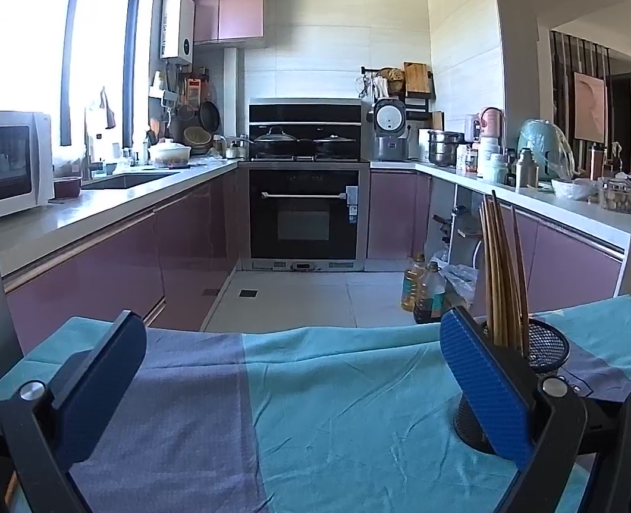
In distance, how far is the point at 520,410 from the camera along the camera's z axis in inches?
2.77

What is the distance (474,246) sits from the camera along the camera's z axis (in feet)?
5.770

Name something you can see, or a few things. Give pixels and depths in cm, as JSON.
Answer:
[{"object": "cup", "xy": [540, 353], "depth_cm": 27.8}]

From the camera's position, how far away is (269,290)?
235.2cm

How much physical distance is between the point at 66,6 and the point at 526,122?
2433 millimetres

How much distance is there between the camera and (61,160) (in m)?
1.201

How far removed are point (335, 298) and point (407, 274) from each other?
1.565 feet

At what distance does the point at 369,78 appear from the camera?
8.864 ft

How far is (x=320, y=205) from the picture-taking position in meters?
2.517

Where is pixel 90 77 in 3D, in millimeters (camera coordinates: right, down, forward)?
(-1261, -972, 1587)

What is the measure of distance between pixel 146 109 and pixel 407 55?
2.142 metres

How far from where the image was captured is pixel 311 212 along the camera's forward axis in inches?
99.84

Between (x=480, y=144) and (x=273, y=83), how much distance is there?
175.5 centimetres

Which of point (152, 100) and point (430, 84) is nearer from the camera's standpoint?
point (152, 100)

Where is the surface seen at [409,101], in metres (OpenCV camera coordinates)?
(0.796, -1.256, 2.768)

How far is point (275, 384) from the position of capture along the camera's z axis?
36.5 cm

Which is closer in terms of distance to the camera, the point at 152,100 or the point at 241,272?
the point at 152,100

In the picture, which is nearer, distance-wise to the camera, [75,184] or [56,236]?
[56,236]
